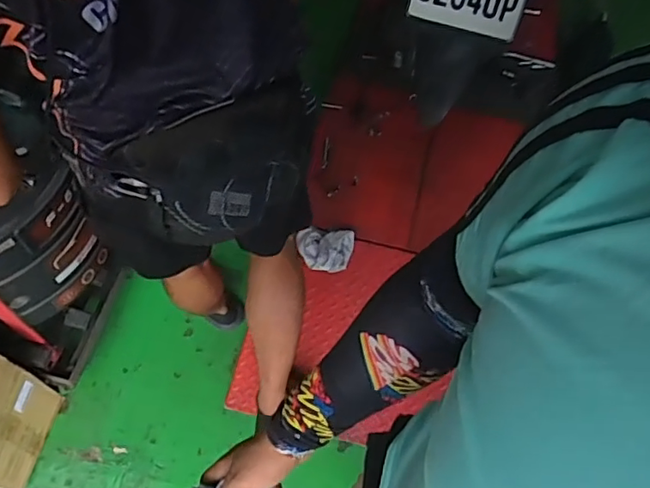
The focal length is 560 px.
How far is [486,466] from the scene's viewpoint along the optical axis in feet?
0.799

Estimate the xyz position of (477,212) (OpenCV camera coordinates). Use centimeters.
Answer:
(9.7, -2.0, 35.8)

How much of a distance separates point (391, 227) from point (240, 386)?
58.8 cm

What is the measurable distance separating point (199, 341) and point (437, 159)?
885mm

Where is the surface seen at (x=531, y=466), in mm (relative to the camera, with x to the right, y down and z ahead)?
(82, 88, 225)

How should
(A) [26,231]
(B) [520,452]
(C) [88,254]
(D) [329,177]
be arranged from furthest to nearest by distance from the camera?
(D) [329,177] > (C) [88,254] > (A) [26,231] > (B) [520,452]

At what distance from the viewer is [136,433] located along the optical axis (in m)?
1.388

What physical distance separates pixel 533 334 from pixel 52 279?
114.5 centimetres

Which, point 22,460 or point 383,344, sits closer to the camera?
point 383,344

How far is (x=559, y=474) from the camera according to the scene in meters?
0.216

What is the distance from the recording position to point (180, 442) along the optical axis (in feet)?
4.585

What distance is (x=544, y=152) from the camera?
0.885 feet

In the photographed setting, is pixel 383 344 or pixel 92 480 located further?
pixel 92 480

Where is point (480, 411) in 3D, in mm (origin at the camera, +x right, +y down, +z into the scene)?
(70, 75, 253)

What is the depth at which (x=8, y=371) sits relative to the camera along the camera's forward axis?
3.816 feet

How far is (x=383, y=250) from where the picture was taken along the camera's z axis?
1538mm

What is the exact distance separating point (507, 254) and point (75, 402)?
141.7 centimetres

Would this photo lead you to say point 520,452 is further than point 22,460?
No

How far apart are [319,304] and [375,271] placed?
17.5cm

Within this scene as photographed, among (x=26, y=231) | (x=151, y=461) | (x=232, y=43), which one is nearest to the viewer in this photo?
(x=232, y=43)

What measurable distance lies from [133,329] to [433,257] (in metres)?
1.231

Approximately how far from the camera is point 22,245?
3.394 feet

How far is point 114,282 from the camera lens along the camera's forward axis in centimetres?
145.1
